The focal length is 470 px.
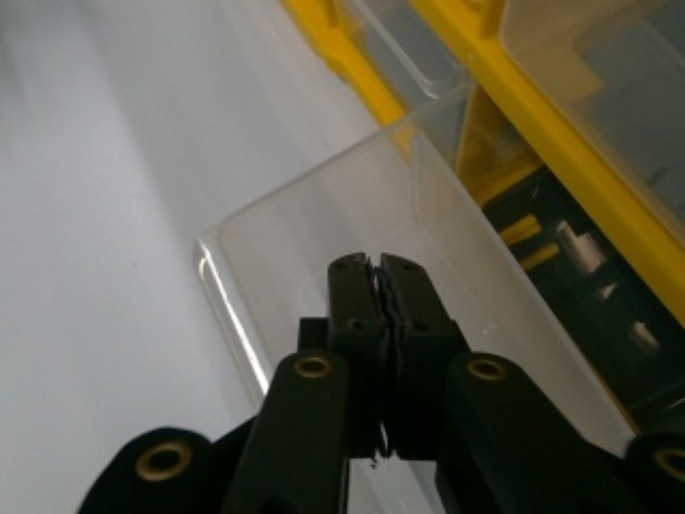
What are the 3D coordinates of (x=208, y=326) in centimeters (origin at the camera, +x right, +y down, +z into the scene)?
(-6.8, 3.6, 23.5)

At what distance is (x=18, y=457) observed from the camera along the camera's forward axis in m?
0.227

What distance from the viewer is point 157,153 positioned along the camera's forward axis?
27.4 centimetres

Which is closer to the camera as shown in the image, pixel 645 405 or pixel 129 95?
pixel 645 405

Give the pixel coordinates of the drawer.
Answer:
(322, 193)

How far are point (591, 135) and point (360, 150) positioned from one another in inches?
2.37

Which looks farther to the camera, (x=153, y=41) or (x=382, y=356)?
(x=153, y=41)

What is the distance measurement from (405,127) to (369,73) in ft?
0.379

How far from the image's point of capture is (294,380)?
0.069 metres

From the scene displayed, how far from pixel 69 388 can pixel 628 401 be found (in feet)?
0.858

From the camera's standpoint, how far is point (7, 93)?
309 mm

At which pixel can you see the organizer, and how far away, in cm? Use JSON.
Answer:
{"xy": [621, 138], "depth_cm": 10.3}

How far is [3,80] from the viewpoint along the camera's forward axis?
1.027ft

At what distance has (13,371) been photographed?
242 mm

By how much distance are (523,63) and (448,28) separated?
27mm

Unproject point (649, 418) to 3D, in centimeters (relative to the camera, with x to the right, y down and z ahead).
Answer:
(12.2, 6.4, 18.9)

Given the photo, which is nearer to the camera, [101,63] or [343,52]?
[343,52]

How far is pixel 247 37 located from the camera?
0.958 feet

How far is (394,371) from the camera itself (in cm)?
7.9
